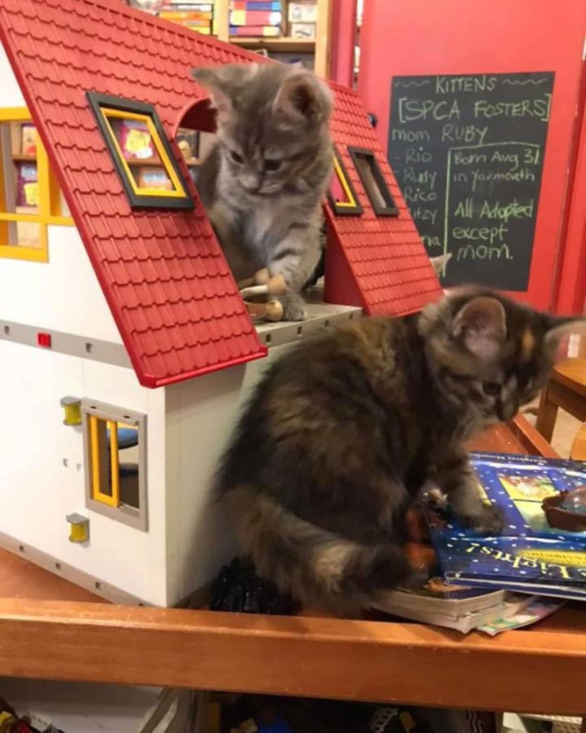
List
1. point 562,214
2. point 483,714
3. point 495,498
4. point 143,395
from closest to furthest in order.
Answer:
point 143,395 → point 495,498 → point 483,714 → point 562,214

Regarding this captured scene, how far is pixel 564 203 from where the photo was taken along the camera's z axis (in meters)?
2.59

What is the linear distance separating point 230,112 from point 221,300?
0.31m

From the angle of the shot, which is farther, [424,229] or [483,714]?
[424,229]

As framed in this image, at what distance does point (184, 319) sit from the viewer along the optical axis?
28.1 inches

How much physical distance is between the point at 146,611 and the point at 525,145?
247 centimetres

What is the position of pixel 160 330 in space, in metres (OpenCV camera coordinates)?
(-0.14, -0.04, 0.68)

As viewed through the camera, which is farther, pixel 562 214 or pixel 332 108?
pixel 562 214

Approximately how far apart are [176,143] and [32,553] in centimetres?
60

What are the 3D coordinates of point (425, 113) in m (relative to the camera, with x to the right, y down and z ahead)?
(0.57, -1.09, 2.68)

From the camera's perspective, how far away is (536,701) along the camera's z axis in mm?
705

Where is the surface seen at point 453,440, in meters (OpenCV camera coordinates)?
(0.23, 0.10, 0.88)

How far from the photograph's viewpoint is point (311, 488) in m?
0.74

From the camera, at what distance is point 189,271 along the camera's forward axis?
75 cm

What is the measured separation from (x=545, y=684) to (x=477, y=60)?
253 centimetres

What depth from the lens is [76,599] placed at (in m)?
0.81

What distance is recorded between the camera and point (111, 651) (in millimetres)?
707

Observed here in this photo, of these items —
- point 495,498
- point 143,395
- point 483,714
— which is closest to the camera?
point 143,395

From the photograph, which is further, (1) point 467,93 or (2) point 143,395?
(1) point 467,93

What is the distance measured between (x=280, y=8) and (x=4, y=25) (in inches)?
88.3

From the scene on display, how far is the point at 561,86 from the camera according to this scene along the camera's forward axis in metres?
2.48

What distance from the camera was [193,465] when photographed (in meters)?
0.76

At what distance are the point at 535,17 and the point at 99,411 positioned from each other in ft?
8.30
